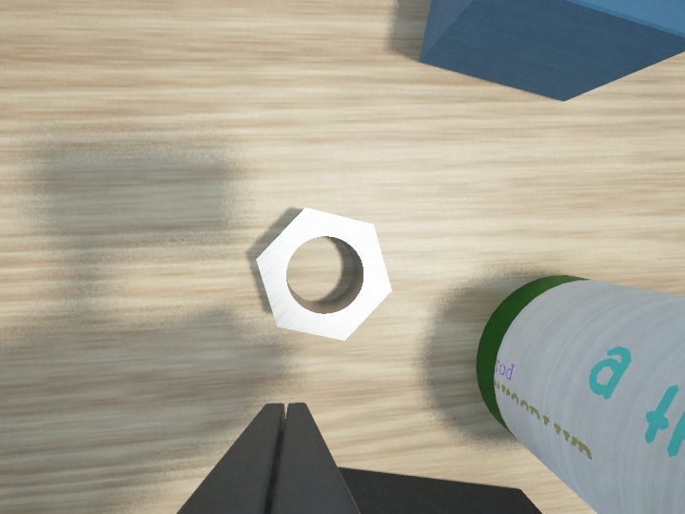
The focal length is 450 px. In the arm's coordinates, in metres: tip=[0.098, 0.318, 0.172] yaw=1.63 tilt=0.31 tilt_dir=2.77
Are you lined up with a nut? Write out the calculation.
Nut: pixel (339, 308)
Spot straight below the gripper: (282, 317)
Error right in the image ≈ 0.018 m
Error up in the image ≈ 0.007 m
Image right, in the arm's axes = (cos(yaw), sin(yaw)) = (cos(1.63), sin(1.63)) = (-0.059, 0.998)
Image up, in the arm's axes = (-sin(yaw), cos(yaw)) = (-0.998, -0.059)
Move = error right × image right + error up × image up = 0.018 × (-0.059, 0.998) + 0.007 × (-0.998, -0.059) = (-0.008, 0.018) m
Target = tip + move = (0.098, 0.318) + (-0.008, 0.018) = (0.090, 0.336) m
Length of the move = √((-0.008)² + 0.018²) = 0.01970 m
Lined up (within 0.02 m)? 0.01970 < 0.02, so yes
